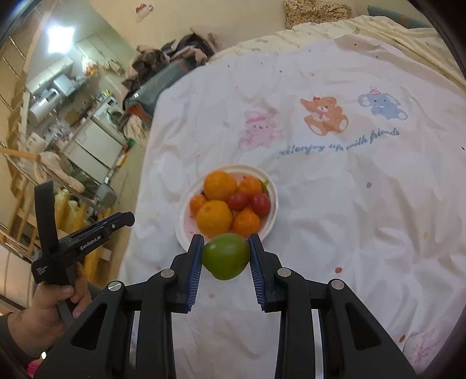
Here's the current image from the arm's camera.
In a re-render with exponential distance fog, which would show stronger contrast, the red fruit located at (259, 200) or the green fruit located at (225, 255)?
the green fruit
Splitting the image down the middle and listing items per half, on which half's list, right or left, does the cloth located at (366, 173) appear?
right
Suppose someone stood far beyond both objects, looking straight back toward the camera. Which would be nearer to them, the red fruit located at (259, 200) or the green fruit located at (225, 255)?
the red fruit
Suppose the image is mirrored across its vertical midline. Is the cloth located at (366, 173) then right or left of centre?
left
